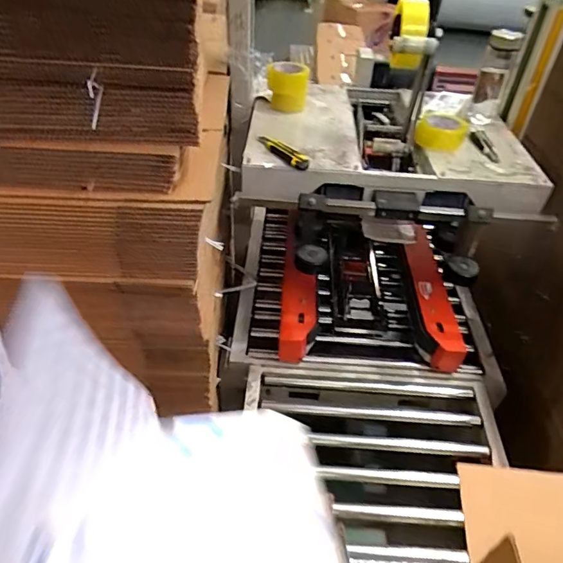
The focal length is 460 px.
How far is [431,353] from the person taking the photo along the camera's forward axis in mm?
1300

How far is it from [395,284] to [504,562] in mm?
1171

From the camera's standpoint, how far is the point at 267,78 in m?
1.405

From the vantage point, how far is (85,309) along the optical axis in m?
0.871

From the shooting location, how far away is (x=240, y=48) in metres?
1.359

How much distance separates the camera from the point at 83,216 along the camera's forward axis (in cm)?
78.2

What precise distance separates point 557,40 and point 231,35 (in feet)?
3.017

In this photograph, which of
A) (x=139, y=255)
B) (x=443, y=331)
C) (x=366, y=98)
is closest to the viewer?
(x=139, y=255)

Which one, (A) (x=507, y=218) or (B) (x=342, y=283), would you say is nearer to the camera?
(A) (x=507, y=218)

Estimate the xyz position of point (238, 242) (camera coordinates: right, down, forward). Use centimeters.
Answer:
(-16.0, -14.3, 170.3)

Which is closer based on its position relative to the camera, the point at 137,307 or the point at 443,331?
the point at 137,307

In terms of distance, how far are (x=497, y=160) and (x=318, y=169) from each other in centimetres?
44.8

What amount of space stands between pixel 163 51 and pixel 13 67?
0.702 ft

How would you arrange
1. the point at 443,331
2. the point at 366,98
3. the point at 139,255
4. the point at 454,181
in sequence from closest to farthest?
the point at 139,255, the point at 454,181, the point at 443,331, the point at 366,98

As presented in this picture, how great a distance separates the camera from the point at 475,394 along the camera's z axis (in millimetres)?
1243

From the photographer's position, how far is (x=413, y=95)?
161.7cm

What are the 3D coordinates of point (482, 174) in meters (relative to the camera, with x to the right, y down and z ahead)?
(0.476, -0.254, 1.096)

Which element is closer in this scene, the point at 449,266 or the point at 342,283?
the point at 449,266

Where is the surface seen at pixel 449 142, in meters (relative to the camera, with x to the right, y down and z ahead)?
(0.457, -0.376, 1.256)

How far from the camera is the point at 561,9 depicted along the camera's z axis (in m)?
1.166

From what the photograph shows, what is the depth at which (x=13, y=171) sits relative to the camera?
748 millimetres

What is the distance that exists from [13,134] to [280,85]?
0.863 m

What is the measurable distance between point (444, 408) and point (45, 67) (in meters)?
1.152
